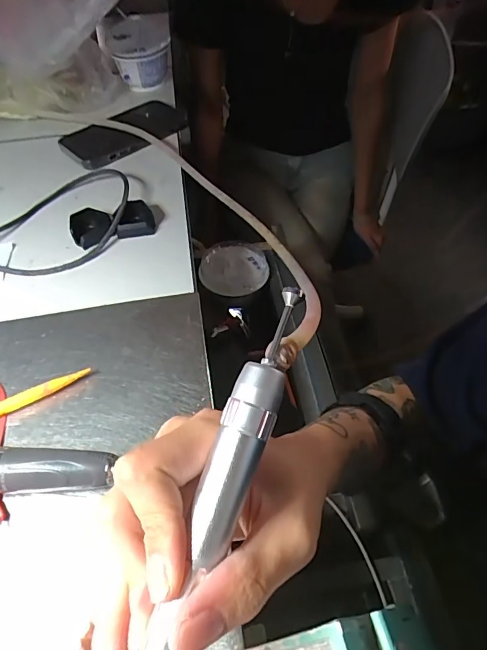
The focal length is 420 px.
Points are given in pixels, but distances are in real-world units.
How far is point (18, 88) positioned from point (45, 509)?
522 millimetres

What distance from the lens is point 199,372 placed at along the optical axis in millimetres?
309

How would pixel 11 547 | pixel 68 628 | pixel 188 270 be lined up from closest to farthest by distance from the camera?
pixel 68 628
pixel 11 547
pixel 188 270

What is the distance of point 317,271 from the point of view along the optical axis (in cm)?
78.6

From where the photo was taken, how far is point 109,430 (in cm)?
28.2

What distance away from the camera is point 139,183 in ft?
1.581

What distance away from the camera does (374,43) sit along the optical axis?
0.786 m

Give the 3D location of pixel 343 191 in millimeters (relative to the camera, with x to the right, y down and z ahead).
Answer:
(211, -280, 909)

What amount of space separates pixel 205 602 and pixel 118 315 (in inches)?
9.97

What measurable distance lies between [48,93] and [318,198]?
1.811 feet

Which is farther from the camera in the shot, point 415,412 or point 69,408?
point 415,412

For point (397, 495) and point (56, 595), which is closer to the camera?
point (56, 595)

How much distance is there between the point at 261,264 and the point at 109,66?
393 mm

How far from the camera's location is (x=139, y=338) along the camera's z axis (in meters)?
0.331

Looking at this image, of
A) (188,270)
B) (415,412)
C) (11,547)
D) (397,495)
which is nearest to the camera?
(11,547)

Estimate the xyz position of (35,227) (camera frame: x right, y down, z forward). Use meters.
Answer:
(-0.212, -0.099, 0.435)

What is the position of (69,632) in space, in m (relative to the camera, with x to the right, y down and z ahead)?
(-0.089, 0.157, 0.211)

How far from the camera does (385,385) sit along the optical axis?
0.355 m

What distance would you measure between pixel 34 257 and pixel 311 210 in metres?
0.637

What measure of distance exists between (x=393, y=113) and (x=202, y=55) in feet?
1.295

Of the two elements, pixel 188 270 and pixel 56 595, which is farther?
pixel 188 270

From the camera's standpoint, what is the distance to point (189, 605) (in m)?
0.131

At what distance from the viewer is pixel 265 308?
0.513 m
